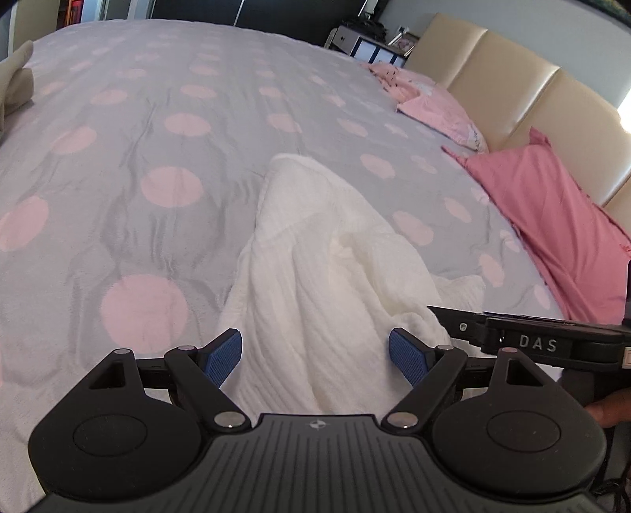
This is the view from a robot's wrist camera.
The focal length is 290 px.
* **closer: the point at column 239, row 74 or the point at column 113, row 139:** the point at column 113, row 139
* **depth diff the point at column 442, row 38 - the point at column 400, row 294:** 954 mm
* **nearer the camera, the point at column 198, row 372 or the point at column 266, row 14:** the point at column 198, row 372
